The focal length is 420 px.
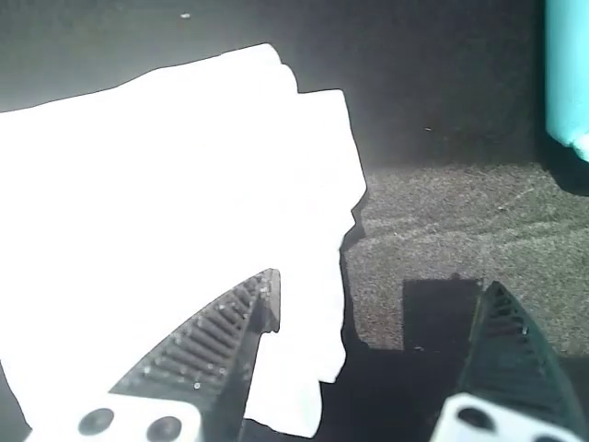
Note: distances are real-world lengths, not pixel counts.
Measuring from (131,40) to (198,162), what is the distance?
0.064m

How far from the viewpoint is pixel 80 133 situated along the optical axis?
0.195 meters

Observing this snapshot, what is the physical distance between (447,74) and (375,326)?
0.123 metres

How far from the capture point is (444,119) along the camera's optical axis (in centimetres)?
18.4

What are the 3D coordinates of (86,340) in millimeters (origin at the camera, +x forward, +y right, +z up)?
(216, -105, -64)

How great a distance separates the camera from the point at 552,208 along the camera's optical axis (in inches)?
7.40

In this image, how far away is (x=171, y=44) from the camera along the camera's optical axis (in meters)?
0.191

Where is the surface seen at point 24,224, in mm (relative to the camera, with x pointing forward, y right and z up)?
(205, -130, -4)

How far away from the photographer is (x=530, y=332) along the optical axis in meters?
0.103

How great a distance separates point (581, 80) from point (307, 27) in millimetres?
107

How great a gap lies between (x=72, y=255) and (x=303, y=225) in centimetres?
11.5

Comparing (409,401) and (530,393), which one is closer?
(530,393)

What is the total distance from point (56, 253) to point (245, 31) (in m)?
0.140

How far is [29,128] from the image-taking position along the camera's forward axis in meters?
0.197

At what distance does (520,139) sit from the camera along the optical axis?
0.599ft

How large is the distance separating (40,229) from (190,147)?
8.6cm

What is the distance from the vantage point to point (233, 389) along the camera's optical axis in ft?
0.301

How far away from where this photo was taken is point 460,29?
17.6 centimetres

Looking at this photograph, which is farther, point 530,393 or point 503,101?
point 503,101

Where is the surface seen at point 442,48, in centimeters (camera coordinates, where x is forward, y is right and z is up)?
(17.8, 6.4, 7.1)
